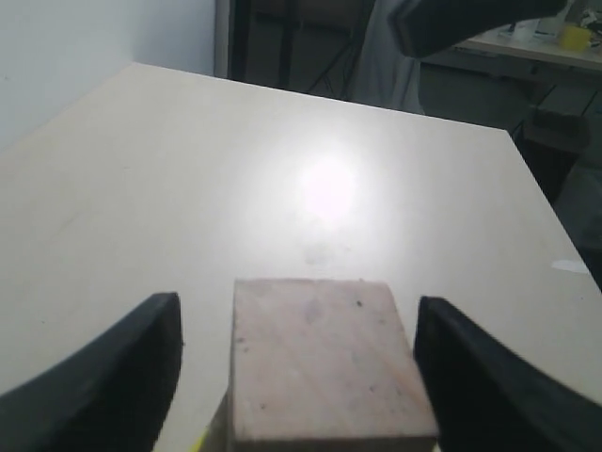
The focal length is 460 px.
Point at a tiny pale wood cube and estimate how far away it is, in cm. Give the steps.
Location: (324, 377)
Edges: (231, 365), (416, 365)
Span in pixels = 416 - 231 = 185 px
Physical span ≈ 3.7 cm
Distance from the camera = focal length · physical span / span in pixels = 460 · 3.7 / 185 = 9.2 cm
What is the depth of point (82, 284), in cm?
40.0
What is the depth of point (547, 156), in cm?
189.7
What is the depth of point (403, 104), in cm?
201.2
